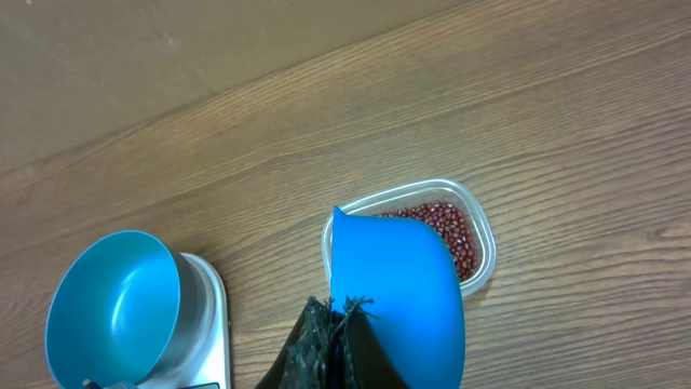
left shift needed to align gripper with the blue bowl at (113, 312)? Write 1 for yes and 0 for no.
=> 1
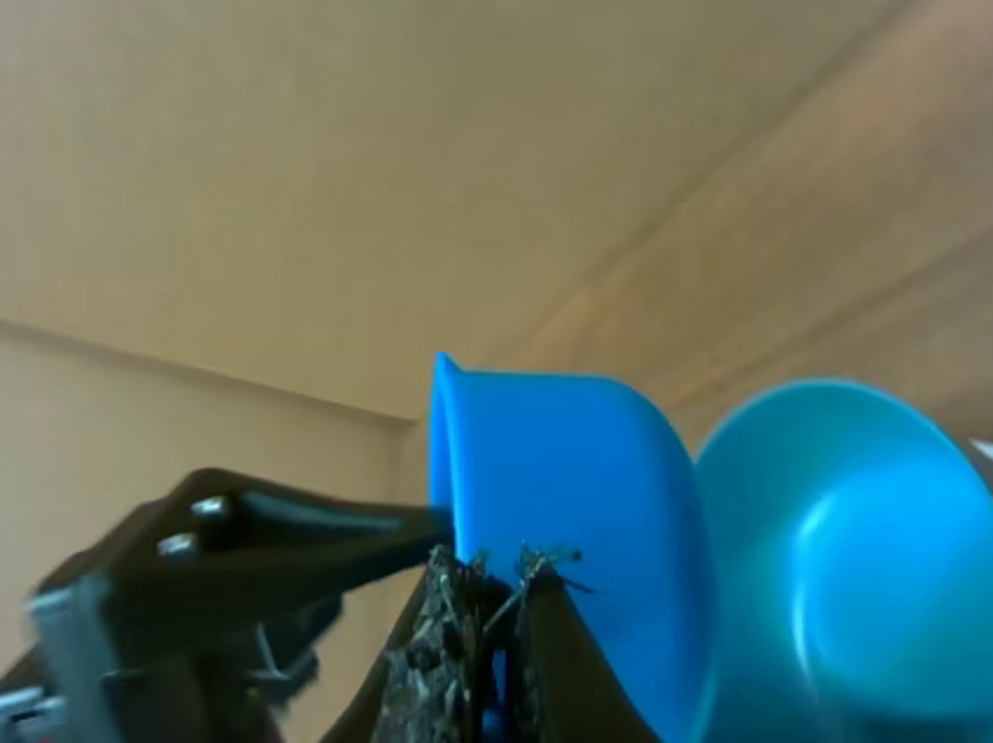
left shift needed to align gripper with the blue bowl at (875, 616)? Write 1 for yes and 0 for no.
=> 0
